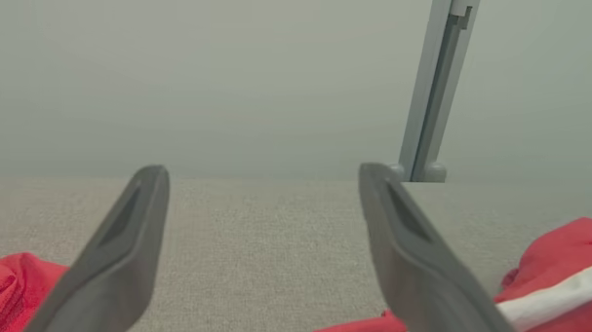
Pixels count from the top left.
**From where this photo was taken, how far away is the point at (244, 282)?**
327 millimeters

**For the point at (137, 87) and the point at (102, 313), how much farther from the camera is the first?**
600 millimeters

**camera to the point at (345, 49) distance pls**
702 millimeters

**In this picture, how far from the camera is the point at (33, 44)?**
619 millimeters

